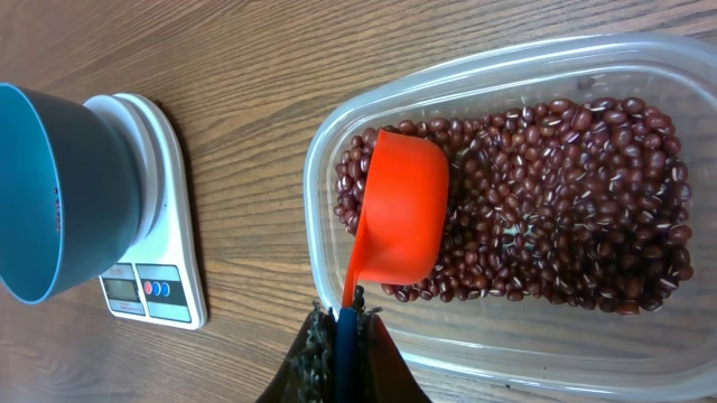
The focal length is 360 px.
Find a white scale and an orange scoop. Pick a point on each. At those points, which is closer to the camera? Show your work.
White scale: pixel (150, 284), depth ≈ 34.0 cm
Orange scoop: pixel (399, 233), depth ≈ 13.3 cm
Comparison: 13.3 < 34.0
Answer: orange scoop
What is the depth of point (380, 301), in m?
0.240
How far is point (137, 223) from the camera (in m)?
0.297
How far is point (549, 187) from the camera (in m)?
0.162
